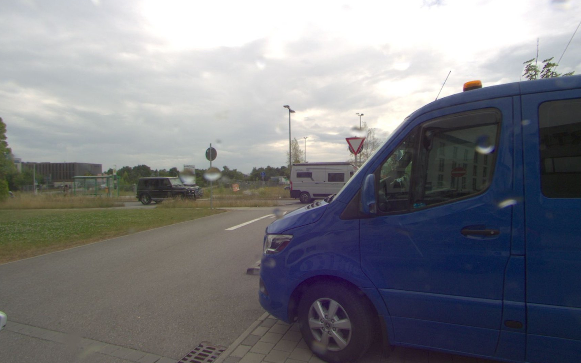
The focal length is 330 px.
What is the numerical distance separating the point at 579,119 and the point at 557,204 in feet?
1.78

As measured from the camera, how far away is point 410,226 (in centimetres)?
254

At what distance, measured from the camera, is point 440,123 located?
2523mm

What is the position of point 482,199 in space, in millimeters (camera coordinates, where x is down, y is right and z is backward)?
(127, 1374, -2348)

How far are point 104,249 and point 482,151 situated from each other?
299 inches

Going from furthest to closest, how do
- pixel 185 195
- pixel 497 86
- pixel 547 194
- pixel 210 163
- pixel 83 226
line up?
pixel 185 195 → pixel 210 163 → pixel 83 226 → pixel 497 86 → pixel 547 194

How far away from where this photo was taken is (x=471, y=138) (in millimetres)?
2423

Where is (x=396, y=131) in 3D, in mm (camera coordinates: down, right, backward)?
(-408, 895, -2799)

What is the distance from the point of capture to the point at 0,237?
8.36 metres

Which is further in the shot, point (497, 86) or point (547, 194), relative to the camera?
point (497, 86)

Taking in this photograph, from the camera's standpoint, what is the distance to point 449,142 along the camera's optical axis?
2487mm

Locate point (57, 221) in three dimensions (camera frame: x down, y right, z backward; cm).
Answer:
(129, -777, -1147)

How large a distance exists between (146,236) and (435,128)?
27.1 ft

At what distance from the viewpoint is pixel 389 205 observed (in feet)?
8.56

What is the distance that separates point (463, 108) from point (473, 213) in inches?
29.4

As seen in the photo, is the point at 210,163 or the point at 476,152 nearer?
the point at 476,152

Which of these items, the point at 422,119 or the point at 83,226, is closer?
the point at 422,119

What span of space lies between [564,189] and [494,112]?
2.18 ft

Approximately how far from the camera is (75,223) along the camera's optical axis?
10.9m

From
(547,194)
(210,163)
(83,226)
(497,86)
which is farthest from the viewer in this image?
(210,163)

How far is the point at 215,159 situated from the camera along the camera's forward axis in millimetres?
15314

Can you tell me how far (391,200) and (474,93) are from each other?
0.99 metres

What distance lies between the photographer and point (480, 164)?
2.42 m
